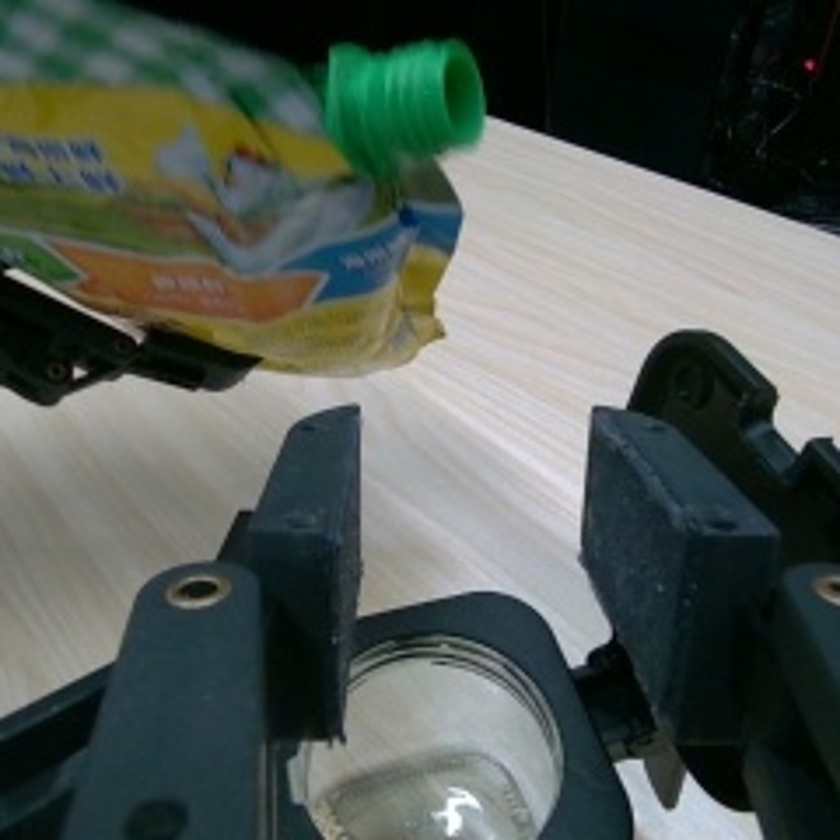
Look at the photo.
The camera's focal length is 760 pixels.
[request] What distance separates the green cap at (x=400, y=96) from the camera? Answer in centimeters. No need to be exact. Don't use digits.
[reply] twelve centimetres
